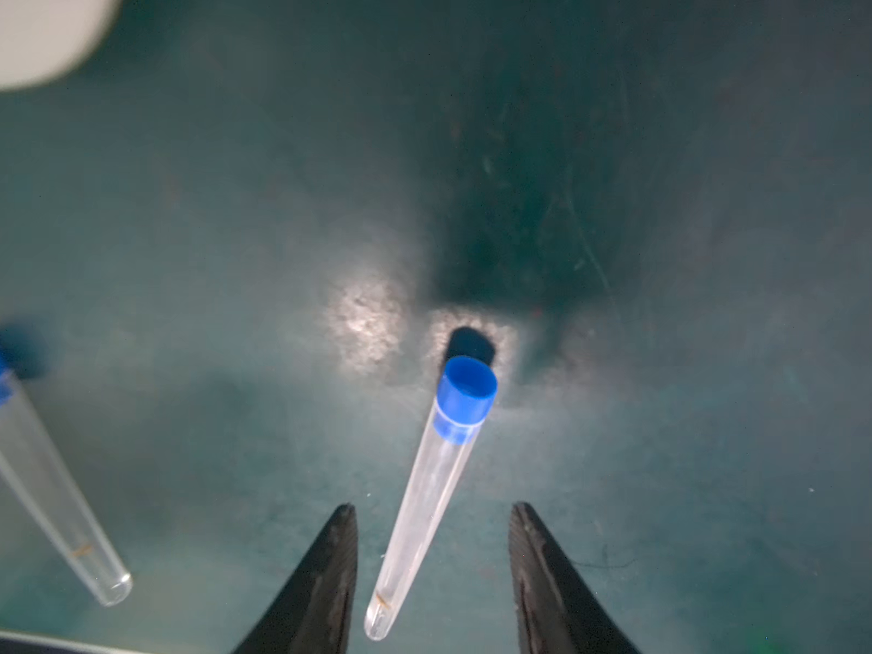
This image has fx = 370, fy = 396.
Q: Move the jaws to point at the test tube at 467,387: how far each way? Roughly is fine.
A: Aiming the tool tip at the test tube at 467,387 without moving forward requires 0 inches right and 1 inch up.
